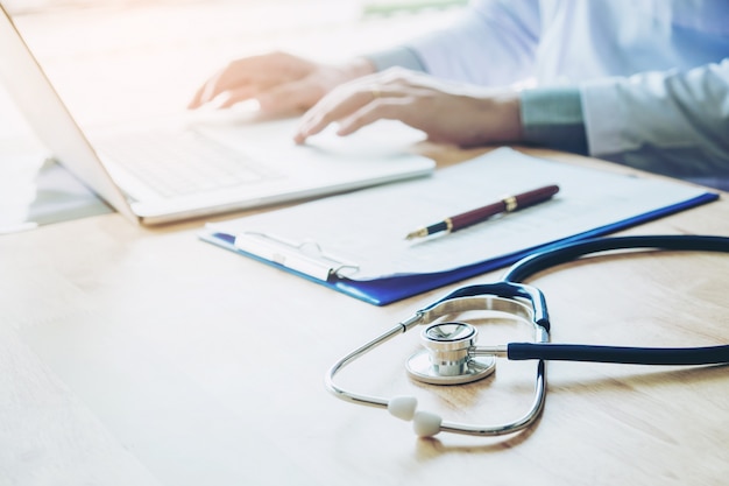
Based on this photo, what's the distance between the pen located at column 487, row 212 and the clipboard located at column 433, row 262? I need it in m.
Answer:
0.097
What is the depth value of the clipboard located at column 433, row 262? I need it in m.
Answer:
0.979
Distance between the laptop keyboard located at column 182, row 161 and the blue clipboard located at column 440, row 277 please
I need it in m.
Answer:
0.372
How far apart, point to point, are the clipboard metal clip located at column 295, row 255 and the surface at column 592, row 317? I need it in m.
Answer:
0.221
In this picture, how far from the camera is the clipboard metal clip? I need it in m.
Answer:
0.996
Can you tell how far the surface at column 319, row 287 is from the camera? I need it in m.
Answer:
0.965
